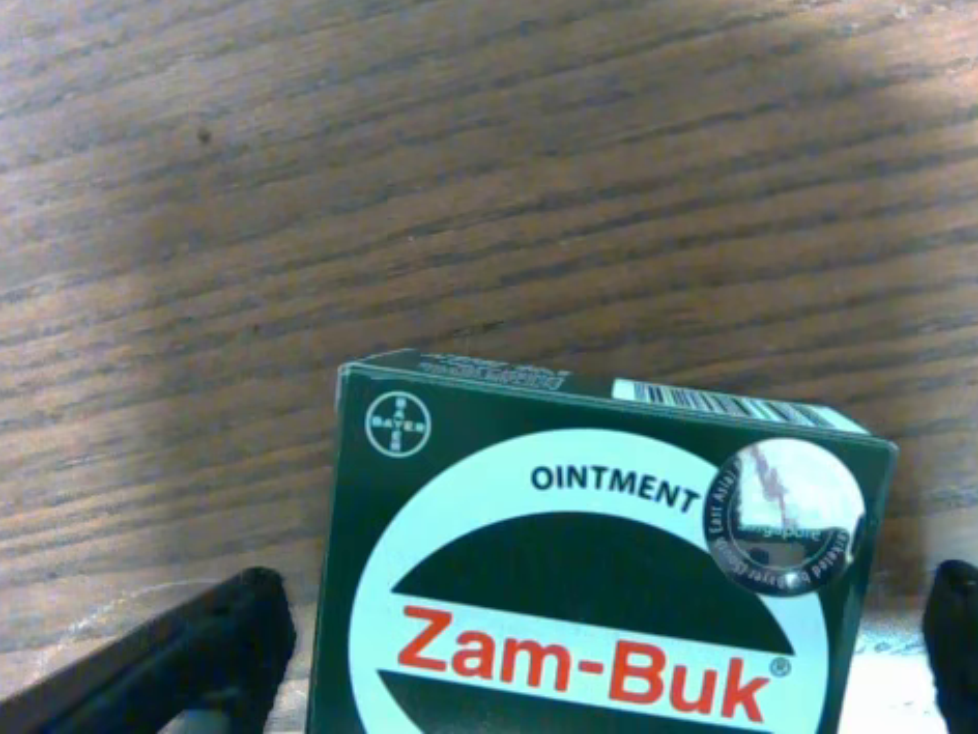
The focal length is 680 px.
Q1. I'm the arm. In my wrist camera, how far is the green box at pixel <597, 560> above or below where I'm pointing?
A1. Up 1.8 centimetres

